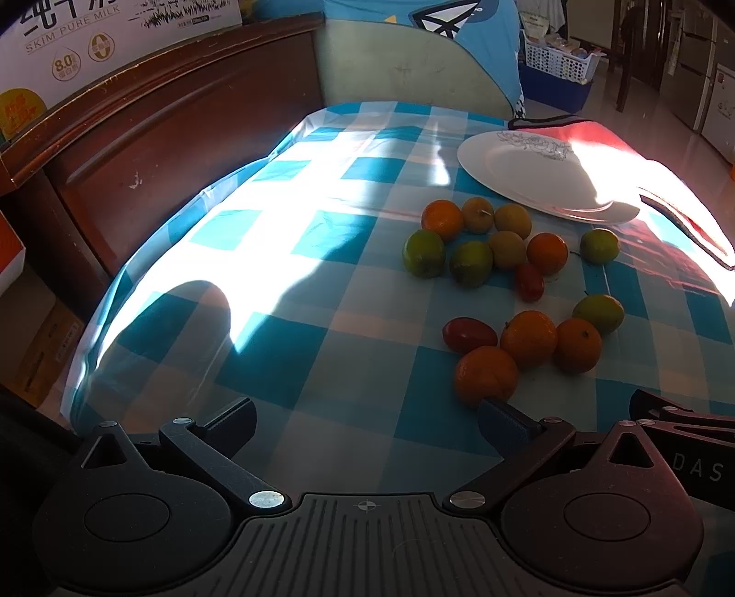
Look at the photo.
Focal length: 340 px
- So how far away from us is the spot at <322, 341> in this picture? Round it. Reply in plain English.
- The distance from the camera to the spot at <322, 341> is 21 centimetres.
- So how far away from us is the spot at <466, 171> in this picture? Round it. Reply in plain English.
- The distance from the camera to the spot at <466, 171> is 32 centimetres.
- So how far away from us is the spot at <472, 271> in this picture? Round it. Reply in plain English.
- The distance from the camera to the spot at <472, 271> is 21 centimetres.
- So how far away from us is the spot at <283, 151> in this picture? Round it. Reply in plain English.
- The distance from the camera to the spot at <283, 151> is 41 centimetres.
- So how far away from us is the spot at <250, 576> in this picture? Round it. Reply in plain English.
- The distance from the camera to the spot at <250, 576> is 4 centimetres.
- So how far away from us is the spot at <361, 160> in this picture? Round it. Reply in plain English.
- The distance from the camera to the spot at <361, 160> is 35 centimetres.
